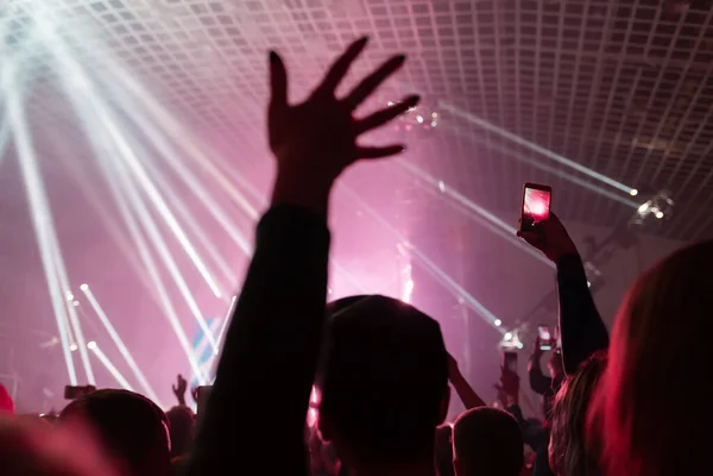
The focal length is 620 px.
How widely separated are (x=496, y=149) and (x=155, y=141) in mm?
6038

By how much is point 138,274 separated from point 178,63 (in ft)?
21.6

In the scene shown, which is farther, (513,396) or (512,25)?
(512,25)

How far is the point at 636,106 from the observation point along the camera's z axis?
26.6 feet

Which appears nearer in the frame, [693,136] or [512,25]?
[512,25]

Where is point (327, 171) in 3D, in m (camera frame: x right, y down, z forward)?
(-0.03, -0.08, 0.73)

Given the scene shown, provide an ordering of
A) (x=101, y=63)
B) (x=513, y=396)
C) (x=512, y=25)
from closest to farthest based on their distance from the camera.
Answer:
(x=513, y=396) < (x=512, y=25) < (x=101, y=63)

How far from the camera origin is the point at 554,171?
35.6ft

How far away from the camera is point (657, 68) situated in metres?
7.10

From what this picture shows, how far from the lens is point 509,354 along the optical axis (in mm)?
4211

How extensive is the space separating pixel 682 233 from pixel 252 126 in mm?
8918

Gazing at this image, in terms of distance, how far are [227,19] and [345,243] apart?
27.6 ft

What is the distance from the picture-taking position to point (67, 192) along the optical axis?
41.0 feet

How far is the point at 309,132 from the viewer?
748 millimetres

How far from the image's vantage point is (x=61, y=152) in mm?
11484

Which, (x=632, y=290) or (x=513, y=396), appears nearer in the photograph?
(x=632, y=290)

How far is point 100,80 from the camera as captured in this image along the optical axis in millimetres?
8906

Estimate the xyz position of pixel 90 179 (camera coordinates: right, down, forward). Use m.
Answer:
(-5.37, -1.19, 12.43)

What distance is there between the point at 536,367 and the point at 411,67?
4.65 meters

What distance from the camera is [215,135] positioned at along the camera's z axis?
34.6 feet

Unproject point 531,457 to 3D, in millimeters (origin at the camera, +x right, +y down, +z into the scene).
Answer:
(1264, 1581, 4438)

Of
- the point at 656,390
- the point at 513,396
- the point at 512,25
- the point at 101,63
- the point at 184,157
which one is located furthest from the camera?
the point at 184,157

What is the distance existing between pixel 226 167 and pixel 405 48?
593 cm
